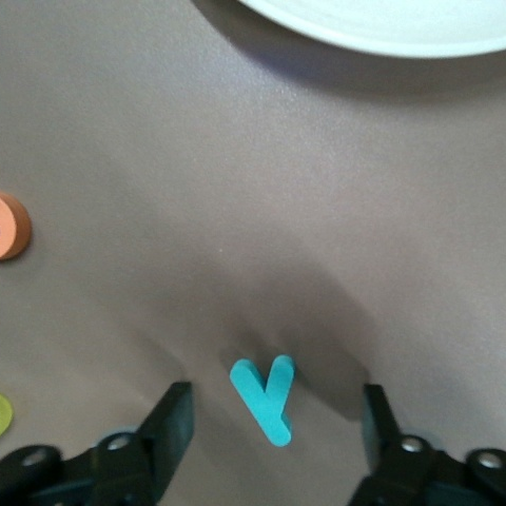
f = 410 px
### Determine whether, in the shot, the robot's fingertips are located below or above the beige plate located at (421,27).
Below

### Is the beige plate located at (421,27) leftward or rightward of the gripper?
Right

